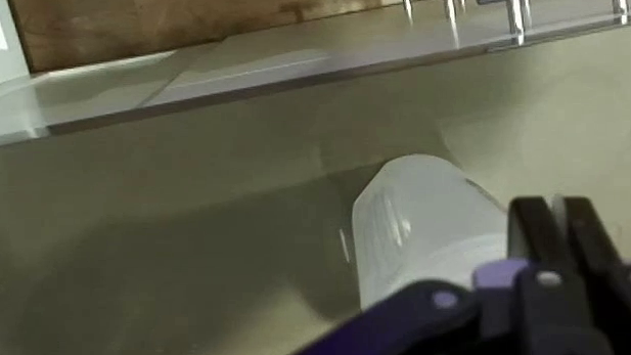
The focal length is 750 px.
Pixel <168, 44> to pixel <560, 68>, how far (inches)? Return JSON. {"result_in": 38.8}
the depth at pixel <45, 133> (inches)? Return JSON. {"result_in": 15.4}
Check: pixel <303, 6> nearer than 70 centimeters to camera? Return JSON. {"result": false}
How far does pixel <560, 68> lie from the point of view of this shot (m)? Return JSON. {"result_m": 0.389}
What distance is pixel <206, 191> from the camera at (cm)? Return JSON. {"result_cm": 39.6}
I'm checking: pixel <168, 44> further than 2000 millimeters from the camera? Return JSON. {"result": false}
